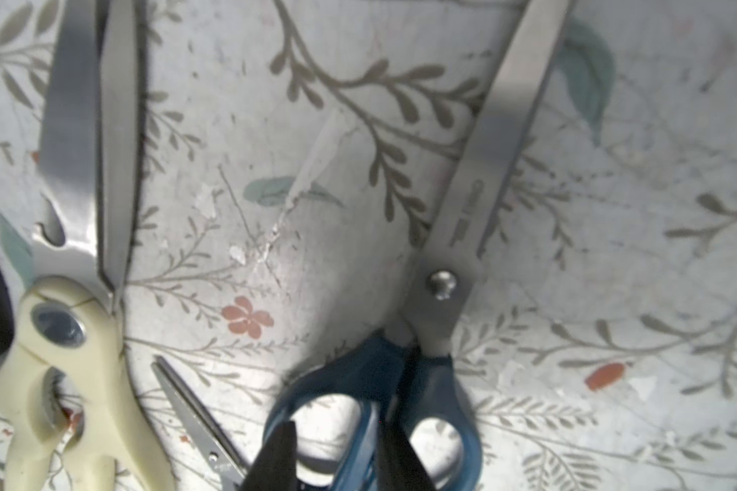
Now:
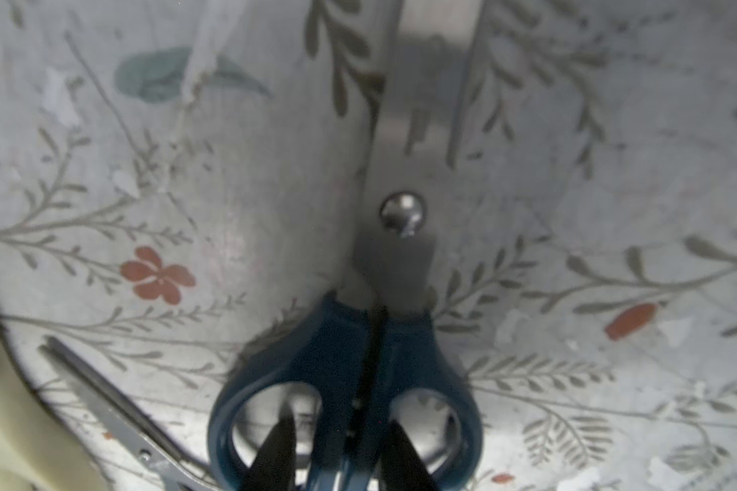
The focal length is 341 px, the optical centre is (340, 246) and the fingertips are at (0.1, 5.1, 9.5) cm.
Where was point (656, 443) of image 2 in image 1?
[640, 484]
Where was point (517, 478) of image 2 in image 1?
out of view
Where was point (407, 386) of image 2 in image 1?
[428, 414]
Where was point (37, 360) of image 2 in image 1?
[146, 373]
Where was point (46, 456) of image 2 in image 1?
[141, 450]
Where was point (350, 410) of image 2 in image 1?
[380, 425]
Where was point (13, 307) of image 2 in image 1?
[138, 332]
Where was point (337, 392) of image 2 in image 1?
[372, 407]
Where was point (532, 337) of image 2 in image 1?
[527, 383]
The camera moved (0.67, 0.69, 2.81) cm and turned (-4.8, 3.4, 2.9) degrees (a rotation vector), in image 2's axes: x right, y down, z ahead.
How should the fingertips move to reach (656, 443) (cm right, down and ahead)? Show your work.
In image 1: (640, 484)
Lens distortion: small
Corrected for the turn = (640, 484) rotated by (4.8, -3.4, -2.9) degrees = (602, 421)
Shift in x = 602 - 656 = -54 px
Pixels from centre = 602 - 340 = 262 px
Depth = (focal length × move right - pixels from centre × move ahead) / shift = (341 × 0.67 - 262 × 2.81) / (-54) = (228.47 - 736.22) / (-54) = -507.75 / (-54) = 9.4 cm
Right of the camera ≈ 8.8 cm
Down from the camera ≈ 5.1 cm
Offset = (right, down, depth) - fingertips = (8.8, 5.1, 9.4) - (0.1, 5.1, 9.5) = (8.7, 0.0, -0.1) cm
Is that point where the fingertips would close? no
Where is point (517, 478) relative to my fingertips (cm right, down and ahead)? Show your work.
In image 1: out of view, so can't triangulate
Depth by eye ≈ 10.4 cm
Right of the camera ≈ 5.4 cm
Down from the camera ≈ 6.6 cm
Offset = (right, down, depth) - fingertips = (5.4, 6.6, 10.4) - (0.1, 5.1, 9.5) = (5.3, 1.5, 0.9) cm
Is that point where the fingertips would close? no
